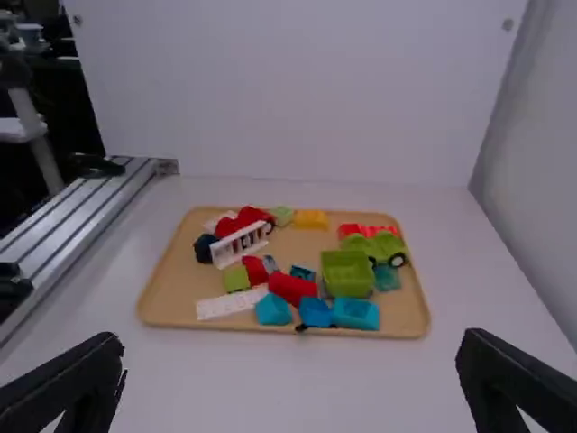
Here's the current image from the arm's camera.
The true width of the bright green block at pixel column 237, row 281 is 32mm.
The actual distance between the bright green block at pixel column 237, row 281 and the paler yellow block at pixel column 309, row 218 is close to 187mm.
